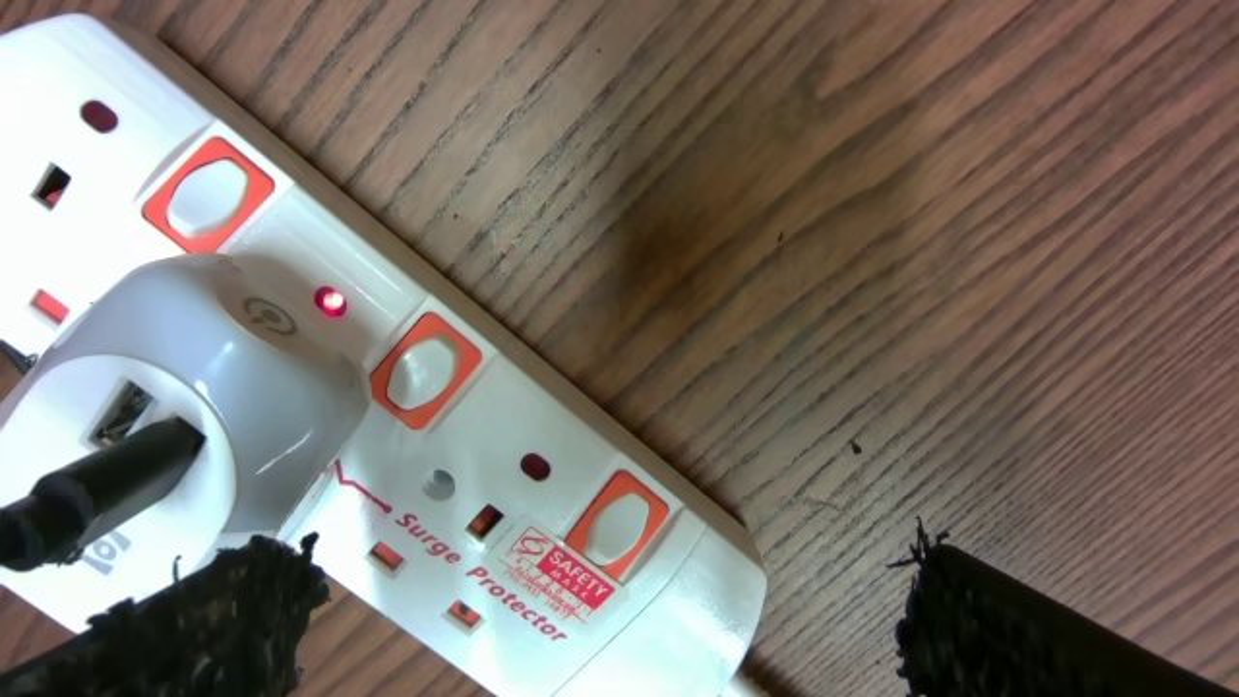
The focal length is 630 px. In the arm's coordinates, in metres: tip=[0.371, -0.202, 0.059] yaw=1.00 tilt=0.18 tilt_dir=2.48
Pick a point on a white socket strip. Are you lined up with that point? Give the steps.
White socket strip: at (517, 533)
Where the gripper would land: (611, 449)
Error right in the image ≈ -0.021 m
Error up in the image ≈ -0.018 m
Image right, in the arm's axes = (cos(yaw), sin(yaw)) = (cos(1.00), sin(1.00)) = (0.540, 0.841)
Image up, in the arm's axes = (-sin(yaw), cos(yaw)) = (-0.841, 0.540)
Move = error right × image right + error up × image up = -0.021 × (0.540, 0.841) + (-0.018) × (-0.841, 0.540) = (0.004, -0.027) m
New position = tip + move = (0.371, -0.202) + (0.004, -0.027) = (0.375, -0.229) m
Distance to move = √(0.004² + (-0.027)²) = 0.027 m
Lined up (within 0.02 m)? 0.027 ≥ 0.02, so no
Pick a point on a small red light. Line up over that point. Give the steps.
Small red light: at (330, 299)
Where the gripper would land: (611, 449)
Error right in the image ≈ -0.059 m
Error up in the image ≈ 0.035 m
Image right, in the arm's axes = (cos(yaw), sin(yaw)) = (cos(1.00), sin(1.00)) = (0.540, 0.841)
Image up, in the arm's axes = (-sin(yaw), cos(yaw)) = (-0.841, 0.540)
Move = error right × image right + error up × image up = -0.059 × (0.540, 0.841) + 0.035 × (-0.841, 0.540) = (-0.061, -0.031) m
New position = tip + move = (0.371, -0.202) + (-0.061, -0.031) = (0.310, -0.233) m
Distance to move = √((-0.061)² + (-0.031)²) = 0.068 m
Lined up before the move (within 0.02 m)? 0.068 ≥ 0.02, so no
